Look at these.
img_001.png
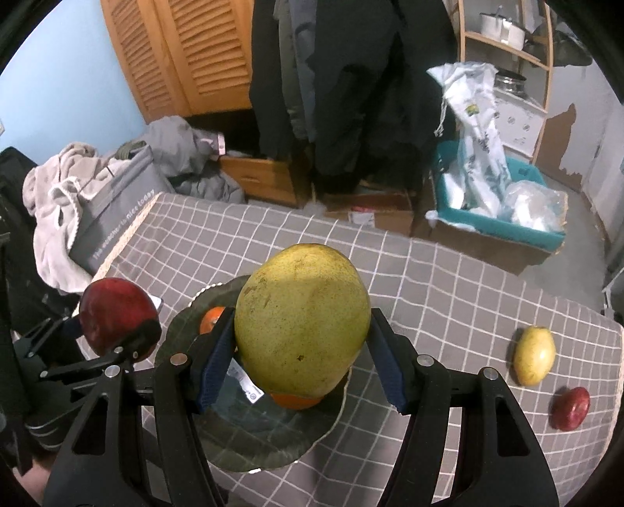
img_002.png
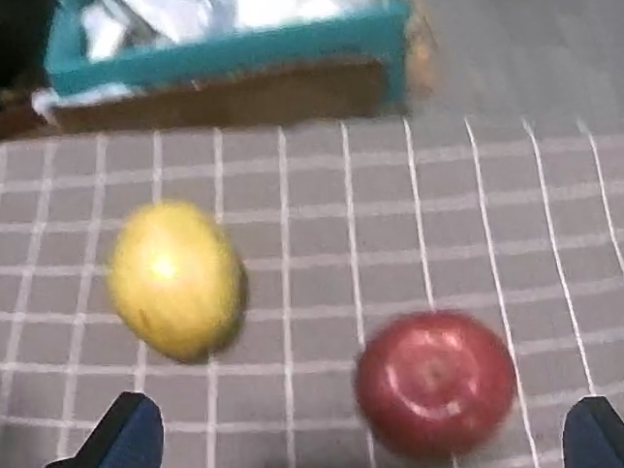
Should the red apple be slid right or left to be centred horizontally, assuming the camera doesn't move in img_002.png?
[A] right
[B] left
[B]

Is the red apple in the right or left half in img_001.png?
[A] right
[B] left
[B]

